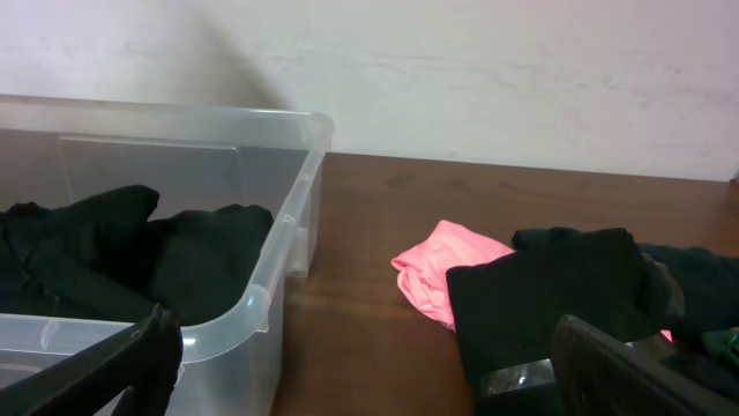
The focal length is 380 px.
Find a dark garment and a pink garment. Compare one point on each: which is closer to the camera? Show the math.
Dark garment: pixel (581, 276), depth: about 23.9 cm
Pink garment: pixel (455, 247), depth: about 34.9 cm
Comparison: 23.9 < 34.9
Closer: dark garment
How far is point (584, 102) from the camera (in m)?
0.562
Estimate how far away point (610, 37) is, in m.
0.520
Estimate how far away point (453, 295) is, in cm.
26.5
